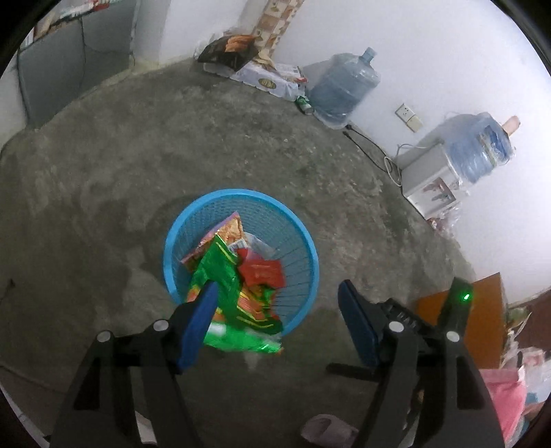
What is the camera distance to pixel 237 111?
733 millimetres

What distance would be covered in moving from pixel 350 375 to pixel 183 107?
3.510 feet

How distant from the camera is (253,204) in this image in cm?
37.1

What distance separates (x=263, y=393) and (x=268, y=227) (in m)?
0.409

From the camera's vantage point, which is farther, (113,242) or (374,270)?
(374,270)

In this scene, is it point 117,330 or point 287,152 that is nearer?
point 117,330

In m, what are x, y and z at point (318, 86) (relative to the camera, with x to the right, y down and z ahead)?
(0.217, -0.736, 0.873)

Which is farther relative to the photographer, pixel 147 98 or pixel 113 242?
pixel 147 98

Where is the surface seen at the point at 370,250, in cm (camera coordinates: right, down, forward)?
(35.2, 6.6, 73.4)

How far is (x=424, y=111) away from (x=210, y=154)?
1.142 meters

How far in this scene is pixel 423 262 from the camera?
0.895 m

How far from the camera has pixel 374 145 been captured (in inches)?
43.60

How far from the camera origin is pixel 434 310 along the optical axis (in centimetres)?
67.5

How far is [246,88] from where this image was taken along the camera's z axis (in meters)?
0.829

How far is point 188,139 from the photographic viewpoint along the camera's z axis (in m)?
0.596

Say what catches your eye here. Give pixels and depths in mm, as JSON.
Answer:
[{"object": "floor", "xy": [103, 172], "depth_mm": 441}]

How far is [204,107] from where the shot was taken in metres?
0.679

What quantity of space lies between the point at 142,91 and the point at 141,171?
449 mm
